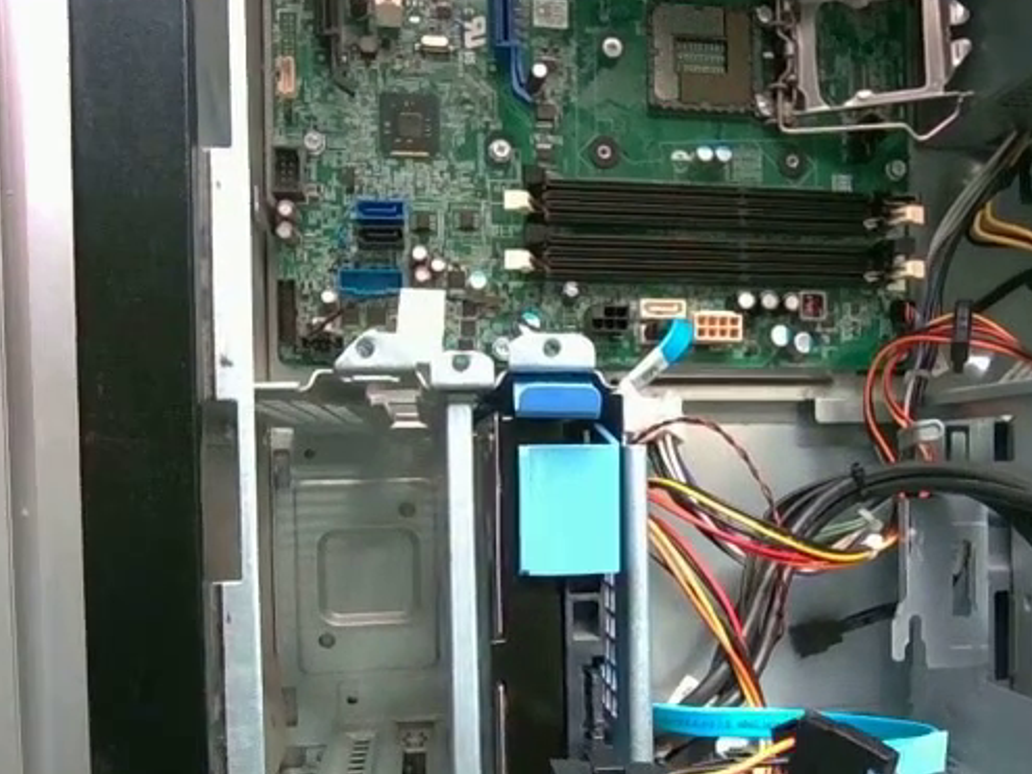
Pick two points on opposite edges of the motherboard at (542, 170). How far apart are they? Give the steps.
Real span ≈ 24.1 cm
Opposite edges: (267, 170), (905, 170)
Apparent span = 905 - 267 = 638 px
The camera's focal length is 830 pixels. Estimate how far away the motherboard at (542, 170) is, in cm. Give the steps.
Depth = focal length * real span / apparent span = 830 * 24.1 / 638 = 31.4 cm
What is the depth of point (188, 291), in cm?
13.8
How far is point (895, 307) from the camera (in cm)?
32.2
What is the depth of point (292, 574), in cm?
30.5
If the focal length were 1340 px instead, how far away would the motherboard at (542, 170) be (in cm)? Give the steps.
Depth = focal length * real span / apparent span = 1340 * 24.1 / 638 = 50.6 cm
